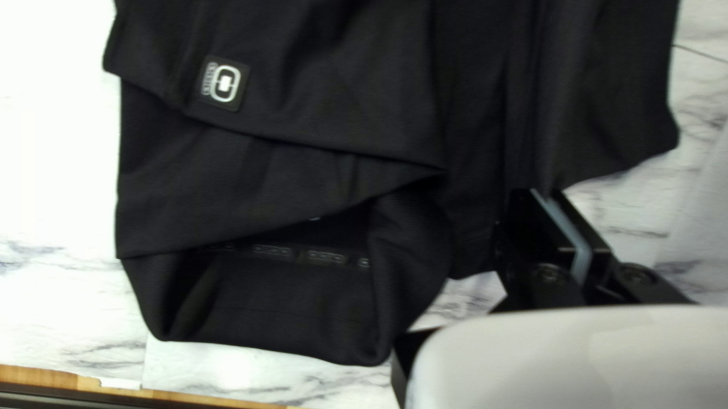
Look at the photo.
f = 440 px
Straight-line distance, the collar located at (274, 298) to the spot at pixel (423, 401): 200 mm.
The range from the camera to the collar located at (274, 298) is 258 mm.
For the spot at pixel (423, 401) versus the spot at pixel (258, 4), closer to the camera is the spot at pixel (423, 401).
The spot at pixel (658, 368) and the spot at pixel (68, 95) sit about 252 mm from each other.
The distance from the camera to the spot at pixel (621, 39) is 243 mm.
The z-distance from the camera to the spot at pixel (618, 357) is 71 mm.
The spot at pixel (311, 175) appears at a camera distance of 207 mm.
